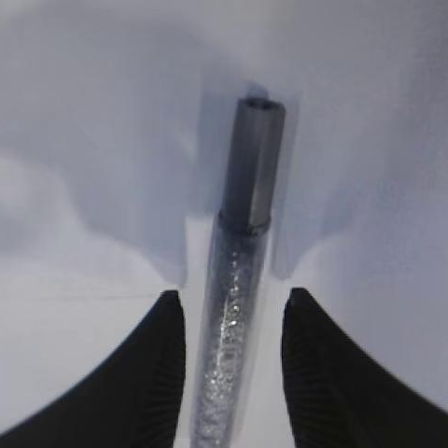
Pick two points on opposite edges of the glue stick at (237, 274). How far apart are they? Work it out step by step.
Real size ≈ 1.5 cm
Endpoints: (207, 269), (260, 278)
Size in the image = sqrt((260 - 207)^2 + (278 - 269)^2) = 54 px
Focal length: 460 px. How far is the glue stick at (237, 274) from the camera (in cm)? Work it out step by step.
Distance = focal length * real size / size in the image = 460 * 1.5 / 54 = 12.8 cm
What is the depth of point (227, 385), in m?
0.14
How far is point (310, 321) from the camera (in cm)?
9.7
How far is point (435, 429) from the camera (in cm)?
6.2
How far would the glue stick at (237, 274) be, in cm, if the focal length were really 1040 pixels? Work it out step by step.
Distance = focal length * real size / size in the image = 1040 * 1.5 / 54 = 28.9 cm
